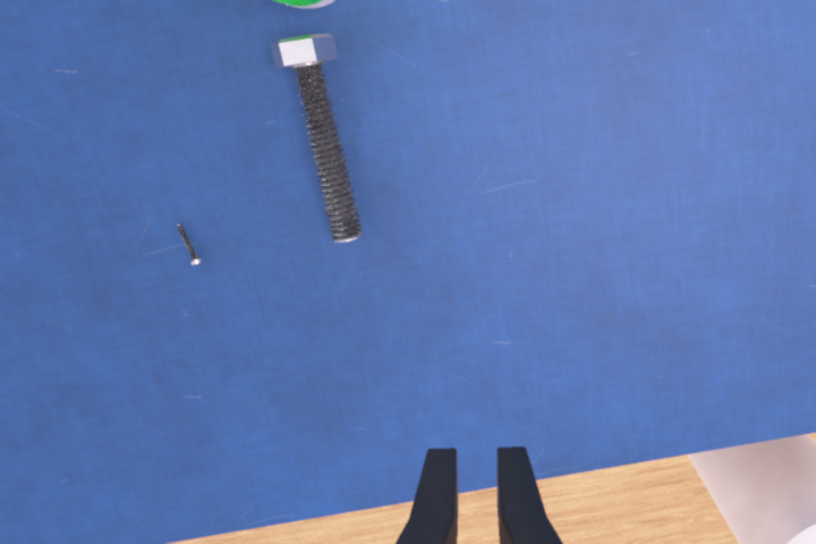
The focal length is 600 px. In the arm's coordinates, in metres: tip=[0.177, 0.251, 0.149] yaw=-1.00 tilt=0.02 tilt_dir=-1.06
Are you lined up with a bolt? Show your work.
Bolt: at (323, 132)
Going straight down, the gripper lands at: (465, 232)
Gap right in the image: about -0.066 m
Gap up in the image: about 0.055 m
Image right, in the arm's axes = (cos(yaw), sin(yaw)) = (cos(-1.00), sin(-1.00)) = (0.540, -0.841)
Image up, in the arm's axes = (-sin(yaw), cos(yaw)) = (0.841, 0.540)
Move = gap right * image right + gap up * image up = -0.066 * (0.540, -0.841) + 0.055 * (0.841, 0.540) = (0.011, 0.085) m
Goal = tip + move = (0.177, 0.251) + (0.011, 0.085) = (0.188, 0.336) m
Length of the move = sqrt(0.011^2 + 0.085^2) = 0.086 m
Lined up (within 0.02 m)? 0.086 >= 0.02, so no
